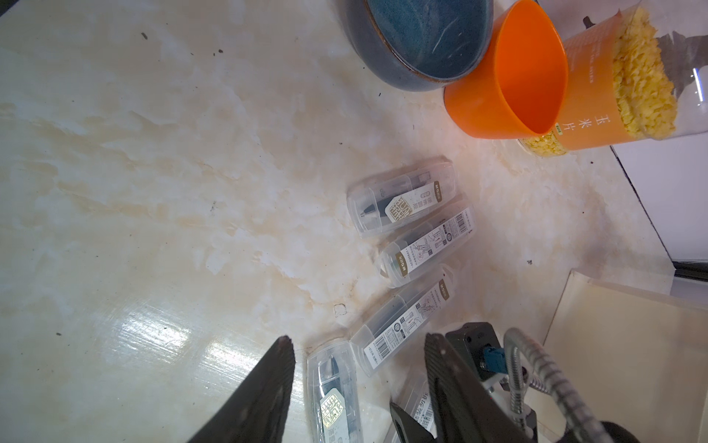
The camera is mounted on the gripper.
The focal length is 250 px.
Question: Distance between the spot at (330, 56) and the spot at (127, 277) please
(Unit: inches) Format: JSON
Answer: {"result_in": 9.0}

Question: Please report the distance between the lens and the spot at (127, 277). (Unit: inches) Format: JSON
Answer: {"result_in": 6.7}

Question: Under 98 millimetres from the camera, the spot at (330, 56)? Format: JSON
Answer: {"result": false}

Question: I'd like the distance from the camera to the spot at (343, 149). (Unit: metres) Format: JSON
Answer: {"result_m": 0.237}

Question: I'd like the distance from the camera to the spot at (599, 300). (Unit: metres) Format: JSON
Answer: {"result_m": 0.376}

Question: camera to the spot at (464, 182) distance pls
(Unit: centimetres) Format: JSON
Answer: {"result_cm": 30.6}

